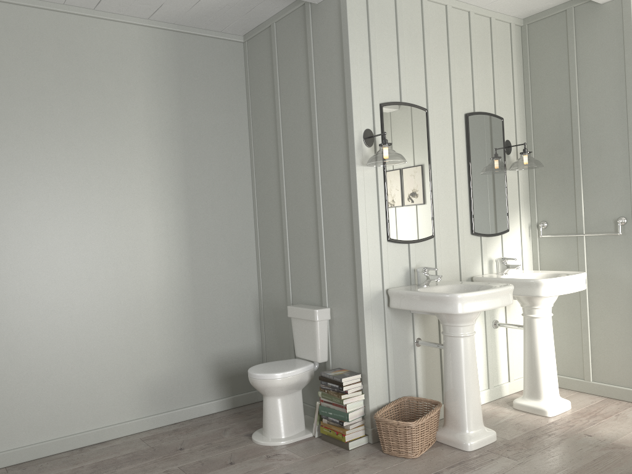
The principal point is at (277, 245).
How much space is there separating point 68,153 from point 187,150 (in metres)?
0.82

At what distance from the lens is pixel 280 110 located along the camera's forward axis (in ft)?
12.5

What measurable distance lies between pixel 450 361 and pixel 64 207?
251 cm

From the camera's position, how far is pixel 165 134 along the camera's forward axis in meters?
3.78

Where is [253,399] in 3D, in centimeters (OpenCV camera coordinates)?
(-18, 116, 413)

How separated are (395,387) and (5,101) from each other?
2894 millimetres

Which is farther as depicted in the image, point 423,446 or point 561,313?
point 561,313

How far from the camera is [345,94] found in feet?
10.5

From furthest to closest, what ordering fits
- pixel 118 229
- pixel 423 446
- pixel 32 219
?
pixel 118 229 → pixel 32 219 → pixel 423 446

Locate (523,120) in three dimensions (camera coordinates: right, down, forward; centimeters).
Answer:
(187, -95, 415)

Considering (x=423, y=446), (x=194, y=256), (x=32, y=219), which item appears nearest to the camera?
(x=423, y=446)

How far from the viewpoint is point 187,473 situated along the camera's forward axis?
117 inches

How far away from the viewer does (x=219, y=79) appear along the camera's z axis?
4025mm

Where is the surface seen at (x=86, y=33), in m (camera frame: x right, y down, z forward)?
(-1.23, -1.36, 3.49)

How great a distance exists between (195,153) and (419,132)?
156 centimetres

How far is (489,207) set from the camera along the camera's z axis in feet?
12.7

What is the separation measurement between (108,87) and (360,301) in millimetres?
2128

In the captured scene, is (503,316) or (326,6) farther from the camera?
(503,316)

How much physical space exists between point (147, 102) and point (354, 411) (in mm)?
2416

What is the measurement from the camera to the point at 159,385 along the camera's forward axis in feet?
12.2

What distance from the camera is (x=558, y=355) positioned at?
13.4ft

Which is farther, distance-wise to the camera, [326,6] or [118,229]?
[118,229]

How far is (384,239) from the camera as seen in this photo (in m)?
3.29
